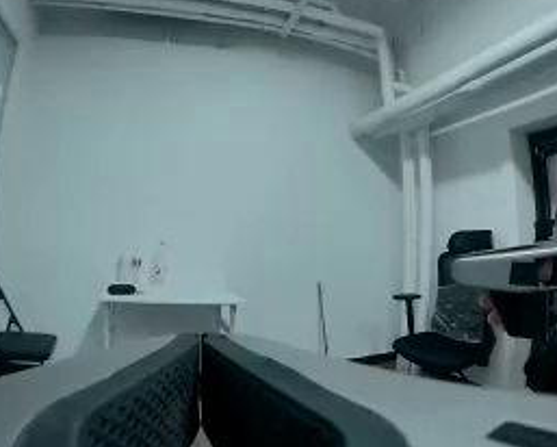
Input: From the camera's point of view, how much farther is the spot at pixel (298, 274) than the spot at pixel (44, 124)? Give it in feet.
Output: 2.6 feet.
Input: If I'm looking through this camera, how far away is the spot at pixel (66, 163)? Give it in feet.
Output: 6.6 feet.
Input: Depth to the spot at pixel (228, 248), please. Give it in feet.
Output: 8.2 feet.
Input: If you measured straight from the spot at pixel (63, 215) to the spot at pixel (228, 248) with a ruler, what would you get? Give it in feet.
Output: 4.1 feet.
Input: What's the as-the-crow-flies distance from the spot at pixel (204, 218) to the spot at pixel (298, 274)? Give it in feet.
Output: 2.9 feet.
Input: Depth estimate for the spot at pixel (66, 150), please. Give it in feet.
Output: 6.6 feet.
